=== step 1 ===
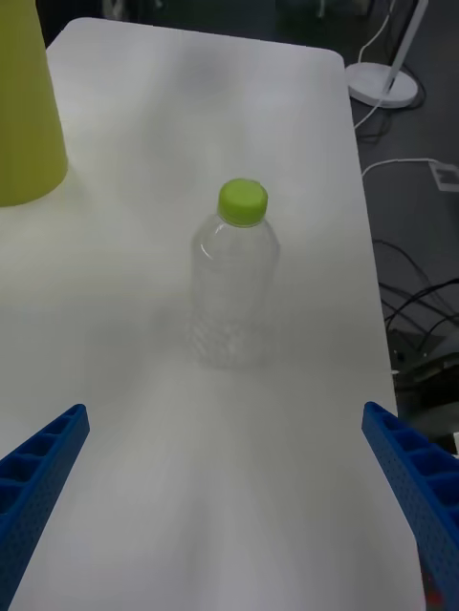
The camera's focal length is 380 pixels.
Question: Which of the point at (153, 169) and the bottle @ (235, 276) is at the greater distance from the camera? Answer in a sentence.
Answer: Of the two, the point at (153, 169) and the bottle @ (235, 276), the farther is the point at (153, 169).

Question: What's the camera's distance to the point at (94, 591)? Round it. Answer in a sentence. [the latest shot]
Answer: The camera depth at the point at (94, 591) is 11 inches.

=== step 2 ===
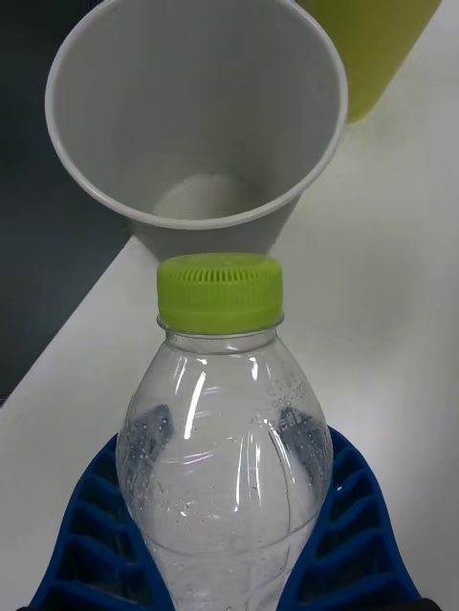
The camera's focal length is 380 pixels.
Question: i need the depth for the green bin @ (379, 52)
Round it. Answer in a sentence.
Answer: Looking through the camera, the green bin @ (379, 52) is about 16 inches away.

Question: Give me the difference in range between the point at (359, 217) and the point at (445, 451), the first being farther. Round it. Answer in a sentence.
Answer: The depth offset of the point at (359, 217) relative to the point at (445, 451) is 3 inches.

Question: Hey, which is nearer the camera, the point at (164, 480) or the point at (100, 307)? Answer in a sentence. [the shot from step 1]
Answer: Of the point at (164, 480) and the point at (100, 307), the camera is closer to the point at (164, 480).

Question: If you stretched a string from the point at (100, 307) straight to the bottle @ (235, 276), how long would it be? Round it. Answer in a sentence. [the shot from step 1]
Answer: The straight-line distance between the point at (100, 307) and the bottle @ (235, 276) is 9 inches.

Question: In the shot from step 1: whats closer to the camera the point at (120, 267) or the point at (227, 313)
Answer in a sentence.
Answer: When the point at (120, 267) and the point at (227, 313) are compared by distance to the camera, the closer is the point at (227, 313).

